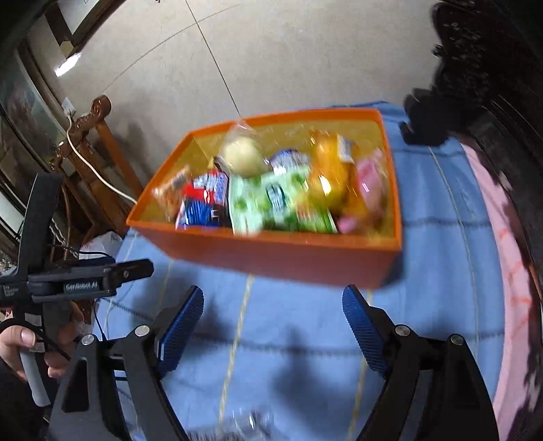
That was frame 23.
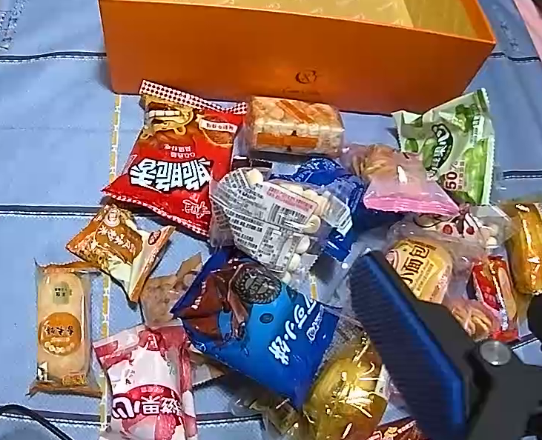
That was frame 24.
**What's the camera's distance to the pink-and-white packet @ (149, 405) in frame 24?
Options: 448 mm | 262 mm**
262 mm

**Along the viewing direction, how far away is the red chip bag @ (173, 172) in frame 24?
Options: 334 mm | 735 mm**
334 mm

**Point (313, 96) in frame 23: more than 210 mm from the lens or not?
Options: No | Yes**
Yes

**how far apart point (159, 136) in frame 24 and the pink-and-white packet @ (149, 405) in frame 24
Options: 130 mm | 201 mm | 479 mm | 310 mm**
201 mm

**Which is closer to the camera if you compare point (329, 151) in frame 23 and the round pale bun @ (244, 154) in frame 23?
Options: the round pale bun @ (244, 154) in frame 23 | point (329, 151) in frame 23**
point (329, 151) in frame 23

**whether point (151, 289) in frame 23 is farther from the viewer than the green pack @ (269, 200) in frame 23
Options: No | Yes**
Yes

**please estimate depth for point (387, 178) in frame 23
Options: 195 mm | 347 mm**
195 mm

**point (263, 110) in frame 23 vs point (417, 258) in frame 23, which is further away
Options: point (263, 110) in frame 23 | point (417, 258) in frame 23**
point (263, 110) in frame 23

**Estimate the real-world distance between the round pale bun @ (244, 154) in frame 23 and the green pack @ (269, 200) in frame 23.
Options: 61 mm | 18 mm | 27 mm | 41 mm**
61 mm

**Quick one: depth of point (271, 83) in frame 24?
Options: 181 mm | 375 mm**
375 mm

